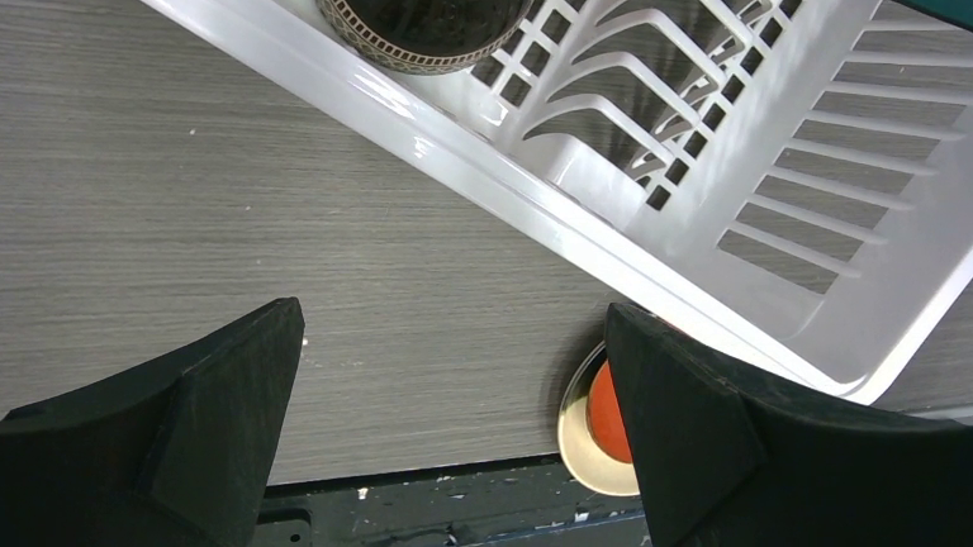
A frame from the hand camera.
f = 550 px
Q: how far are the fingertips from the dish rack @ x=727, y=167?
Looks like 277 millimetres.
